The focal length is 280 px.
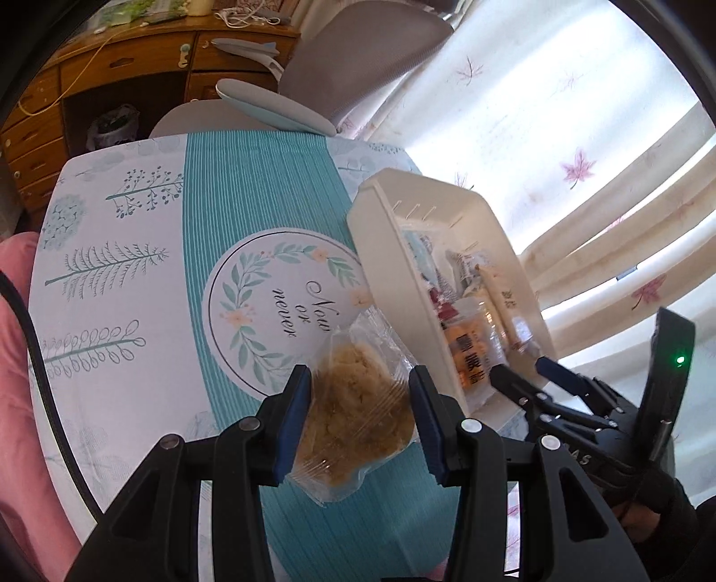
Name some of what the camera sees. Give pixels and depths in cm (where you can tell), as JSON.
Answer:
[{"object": "clear-wrapped snack", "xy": [353, 416]}, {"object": "teal cloth", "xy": [251, 188], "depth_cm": 31.2}, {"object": "desk", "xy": [134, 278], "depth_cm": 20.6}]

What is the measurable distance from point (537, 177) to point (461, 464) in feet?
1.440

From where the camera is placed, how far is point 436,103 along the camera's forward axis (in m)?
0.394

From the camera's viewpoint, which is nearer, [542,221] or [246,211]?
[246,211]

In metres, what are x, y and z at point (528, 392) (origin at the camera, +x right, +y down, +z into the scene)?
(0.113, 0.058, 0.149)

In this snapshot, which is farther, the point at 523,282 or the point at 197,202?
the point at 523,282

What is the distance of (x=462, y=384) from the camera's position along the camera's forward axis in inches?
10.38

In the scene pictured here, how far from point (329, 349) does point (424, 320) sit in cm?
14.2

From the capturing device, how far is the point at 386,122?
18.00 inches

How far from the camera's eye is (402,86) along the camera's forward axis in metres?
0.396

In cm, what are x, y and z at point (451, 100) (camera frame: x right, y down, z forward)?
(17.6, -37.5, 38.5)

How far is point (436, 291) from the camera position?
0.297m

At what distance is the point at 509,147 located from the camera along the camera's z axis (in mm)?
355

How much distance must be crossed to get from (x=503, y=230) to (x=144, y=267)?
0.492 meters

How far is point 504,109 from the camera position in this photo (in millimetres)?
347

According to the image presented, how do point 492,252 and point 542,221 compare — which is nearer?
point 542,221

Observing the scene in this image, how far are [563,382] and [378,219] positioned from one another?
0.816 feet

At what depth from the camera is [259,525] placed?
0.044m
